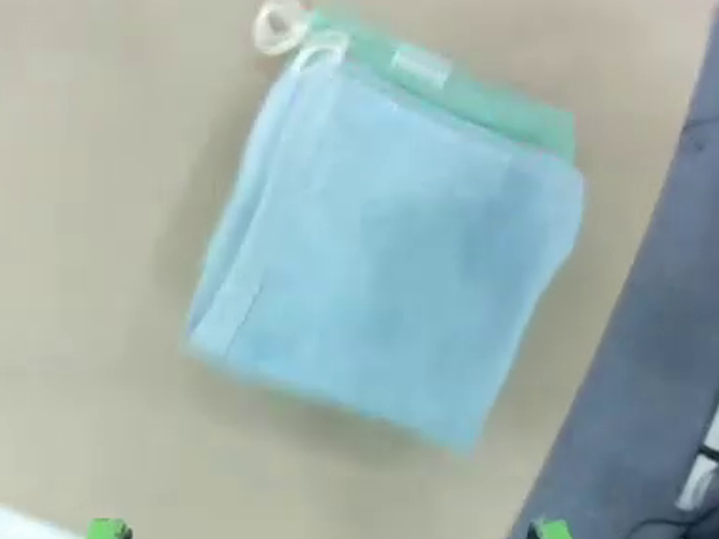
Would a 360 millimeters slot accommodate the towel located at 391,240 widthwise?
Yes
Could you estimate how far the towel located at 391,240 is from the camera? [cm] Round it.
37 centimeters
